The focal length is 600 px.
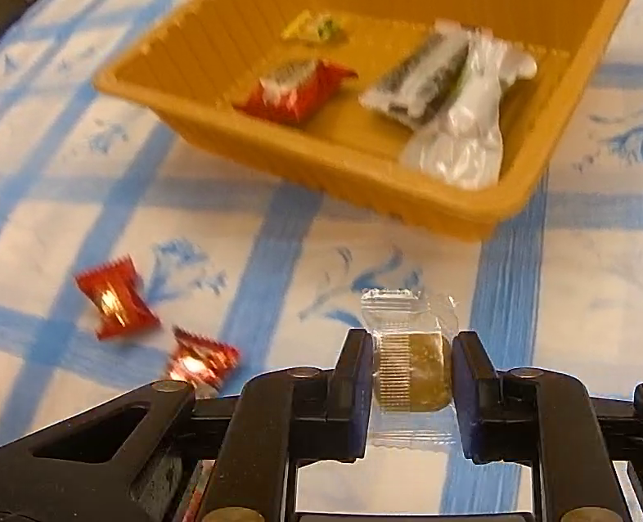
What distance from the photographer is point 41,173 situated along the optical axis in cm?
43.1

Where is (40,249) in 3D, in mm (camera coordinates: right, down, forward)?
(-186, -3, 375)

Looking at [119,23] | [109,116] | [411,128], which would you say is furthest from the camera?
[119,23]

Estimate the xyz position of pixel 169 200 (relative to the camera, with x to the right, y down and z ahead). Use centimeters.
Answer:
(-9.3, -3.5, 36.6)

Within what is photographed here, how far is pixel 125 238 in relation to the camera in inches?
14.04

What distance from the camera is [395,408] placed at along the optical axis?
0.129 metres

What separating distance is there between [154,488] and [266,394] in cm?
2.4

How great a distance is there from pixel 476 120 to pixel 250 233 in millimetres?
134

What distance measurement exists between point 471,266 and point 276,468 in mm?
221

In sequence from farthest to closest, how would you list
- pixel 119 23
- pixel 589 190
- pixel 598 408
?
1. pixel 119 23
2. pixel 589 190
3. pixel 598 408

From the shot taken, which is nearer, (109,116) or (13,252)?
(13,252)

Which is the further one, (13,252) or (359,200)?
(13,252)

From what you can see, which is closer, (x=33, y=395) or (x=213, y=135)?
(x=33, y=395)

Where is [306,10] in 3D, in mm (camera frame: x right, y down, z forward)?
(-15, -191, 443)

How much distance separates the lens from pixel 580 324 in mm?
245

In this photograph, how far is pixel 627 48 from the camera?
0.339m

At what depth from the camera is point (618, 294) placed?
0.809 feet

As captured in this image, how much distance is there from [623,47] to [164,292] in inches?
12.49

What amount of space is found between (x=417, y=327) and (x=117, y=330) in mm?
207

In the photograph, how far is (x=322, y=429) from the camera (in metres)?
0.091

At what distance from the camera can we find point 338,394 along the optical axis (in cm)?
9.8

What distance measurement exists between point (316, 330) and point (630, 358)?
14.0cm

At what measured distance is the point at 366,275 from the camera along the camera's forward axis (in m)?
0.293
